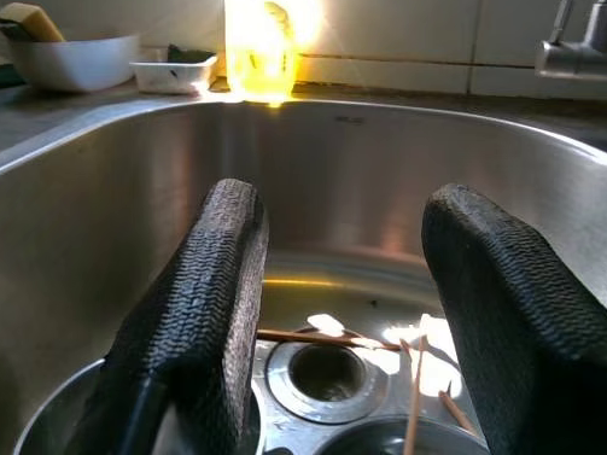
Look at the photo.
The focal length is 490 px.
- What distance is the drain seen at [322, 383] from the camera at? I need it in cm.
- 43.9 centimeters.
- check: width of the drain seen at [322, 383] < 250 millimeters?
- Yes.
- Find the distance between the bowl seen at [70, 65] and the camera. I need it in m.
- 0.496 meters.
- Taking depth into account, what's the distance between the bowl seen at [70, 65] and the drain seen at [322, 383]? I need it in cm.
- 39.4 centimeters.
